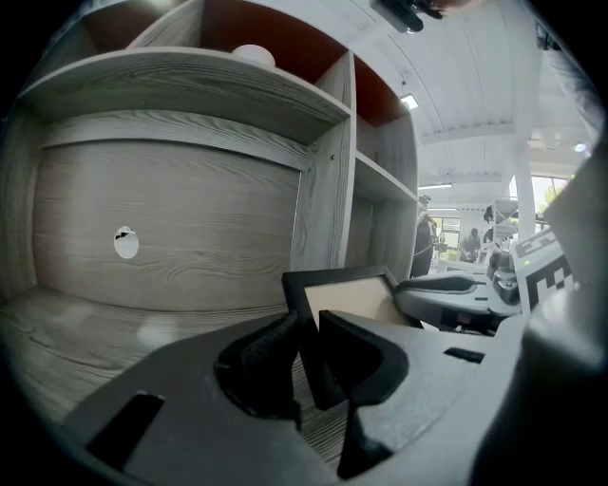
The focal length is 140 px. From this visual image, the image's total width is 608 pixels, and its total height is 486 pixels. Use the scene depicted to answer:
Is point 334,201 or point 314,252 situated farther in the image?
point 314,252

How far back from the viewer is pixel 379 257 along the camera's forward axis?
1.265 feet

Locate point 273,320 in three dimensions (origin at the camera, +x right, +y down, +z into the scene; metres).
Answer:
(-0.021, 0.053, 0.088)

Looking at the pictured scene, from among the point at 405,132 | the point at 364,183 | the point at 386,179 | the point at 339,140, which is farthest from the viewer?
the point at 405,132

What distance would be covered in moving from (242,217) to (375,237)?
0.359m

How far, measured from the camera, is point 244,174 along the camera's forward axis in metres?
0.226

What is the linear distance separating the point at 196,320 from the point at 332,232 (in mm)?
253

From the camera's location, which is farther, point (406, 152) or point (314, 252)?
point (406, 152)

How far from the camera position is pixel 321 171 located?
0.710 feet

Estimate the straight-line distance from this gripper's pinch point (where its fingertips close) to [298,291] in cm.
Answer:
1.8

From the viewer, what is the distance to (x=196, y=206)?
0.194 meters

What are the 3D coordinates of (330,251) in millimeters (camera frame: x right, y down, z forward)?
(34, 13, 189)

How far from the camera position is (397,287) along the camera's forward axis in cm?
15.0

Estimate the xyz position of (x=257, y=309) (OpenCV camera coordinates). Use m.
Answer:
(-0.090, 0.132, 0.253)

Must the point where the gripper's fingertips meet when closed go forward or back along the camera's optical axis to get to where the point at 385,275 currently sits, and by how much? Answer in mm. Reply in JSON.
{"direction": "forward", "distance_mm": 44}

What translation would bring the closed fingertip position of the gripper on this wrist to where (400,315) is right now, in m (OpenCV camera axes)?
(0.101, 0.031, 0.024)

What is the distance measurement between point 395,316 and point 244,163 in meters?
0.315

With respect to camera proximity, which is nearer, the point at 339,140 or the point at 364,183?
the point at 339,140

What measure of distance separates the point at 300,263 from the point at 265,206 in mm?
122

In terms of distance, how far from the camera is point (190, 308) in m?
0.197

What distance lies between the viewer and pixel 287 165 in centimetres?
25.1

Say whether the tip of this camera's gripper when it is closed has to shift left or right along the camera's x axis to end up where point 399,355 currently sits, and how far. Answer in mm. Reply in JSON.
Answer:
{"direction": "right", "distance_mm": 30}

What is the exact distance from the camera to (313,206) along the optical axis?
9.07 inches

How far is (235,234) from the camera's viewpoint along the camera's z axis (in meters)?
0.232

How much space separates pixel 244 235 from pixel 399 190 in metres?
0.315

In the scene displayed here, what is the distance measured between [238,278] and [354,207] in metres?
0.326

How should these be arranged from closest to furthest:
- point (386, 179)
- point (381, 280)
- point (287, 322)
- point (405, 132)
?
point (287, 322) → point (381, 280) → point (386, 179) → point (405, 132)
